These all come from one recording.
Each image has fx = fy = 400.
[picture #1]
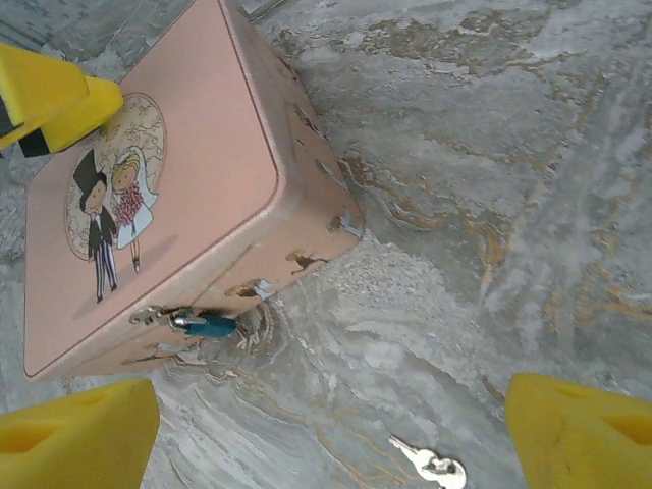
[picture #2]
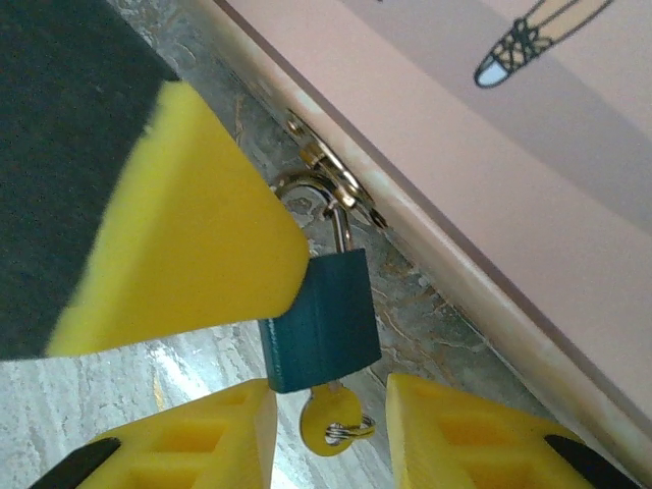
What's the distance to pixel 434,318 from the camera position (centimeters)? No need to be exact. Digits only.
13
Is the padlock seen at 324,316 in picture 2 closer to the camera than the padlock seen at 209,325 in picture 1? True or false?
True.
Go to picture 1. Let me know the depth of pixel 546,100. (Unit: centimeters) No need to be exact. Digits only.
21
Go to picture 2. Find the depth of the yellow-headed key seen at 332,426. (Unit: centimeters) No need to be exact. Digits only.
10
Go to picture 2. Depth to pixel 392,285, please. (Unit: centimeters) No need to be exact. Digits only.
14
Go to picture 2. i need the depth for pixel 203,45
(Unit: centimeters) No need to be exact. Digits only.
17
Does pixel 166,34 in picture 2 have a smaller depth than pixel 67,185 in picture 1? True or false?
True.
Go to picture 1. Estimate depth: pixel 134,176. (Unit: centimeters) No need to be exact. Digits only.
25
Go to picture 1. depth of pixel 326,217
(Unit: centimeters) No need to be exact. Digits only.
21
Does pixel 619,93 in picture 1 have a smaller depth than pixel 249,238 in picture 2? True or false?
False.
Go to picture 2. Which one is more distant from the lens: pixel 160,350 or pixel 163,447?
pixel 160,350
